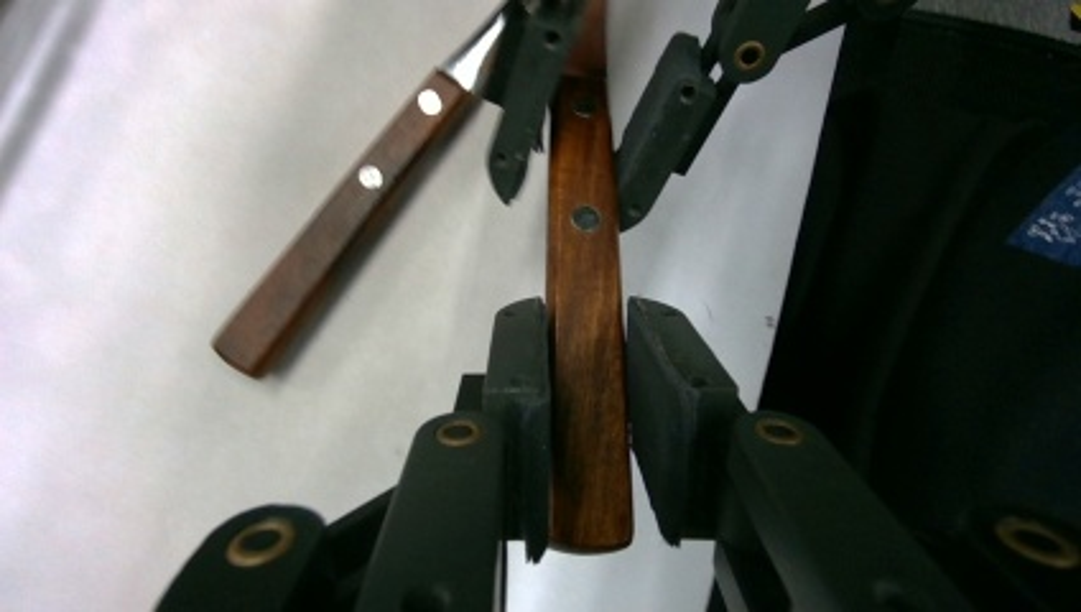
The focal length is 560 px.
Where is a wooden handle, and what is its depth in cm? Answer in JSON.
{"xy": [253, 337], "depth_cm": 14.1}
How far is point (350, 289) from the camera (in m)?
0.153
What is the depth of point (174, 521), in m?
0.143
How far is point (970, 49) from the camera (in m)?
0.278
